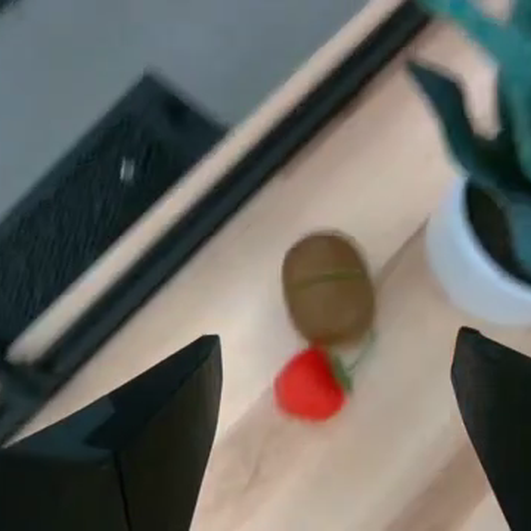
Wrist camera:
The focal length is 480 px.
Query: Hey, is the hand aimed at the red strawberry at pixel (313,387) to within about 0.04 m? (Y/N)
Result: N
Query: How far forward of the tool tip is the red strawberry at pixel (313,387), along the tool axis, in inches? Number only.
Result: 4.8
